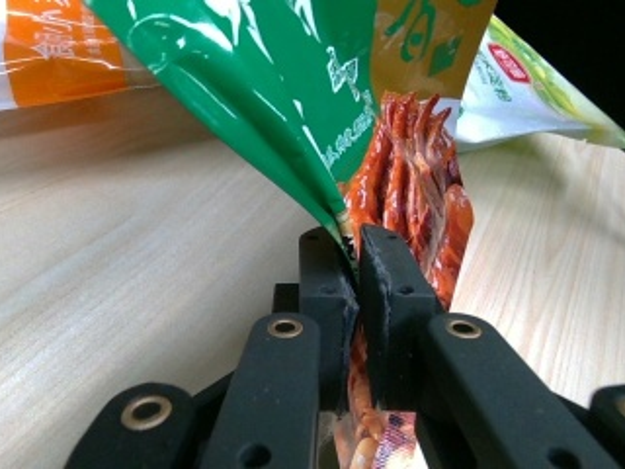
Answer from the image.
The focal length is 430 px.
Find how much deeper pixel column 545, row 323 is than pixel column 276, row 114 in this image. Answer in a sentence. Depth difference is 12.3 centimetres.
Does pixel column 499, row 167 or pixel column 276, row 251 sit farther from the camera? Answer in a sentence. It's pixel column 499, row 167.
How do pixel column 168, row 206 and pixel column 295, row 112 compare, which is closer to the camera? Answer in a sentence. Pixel column 295, row 112 is in front.
Estimate depth: pixel column 571, row 397. Tell me briefly. Roughly 18.3 centimetres.
Now find how far pixel column 571, row 397 is from pixel column 168, row 206. Tell me briefly. Estimated: 18.9 centimetres.
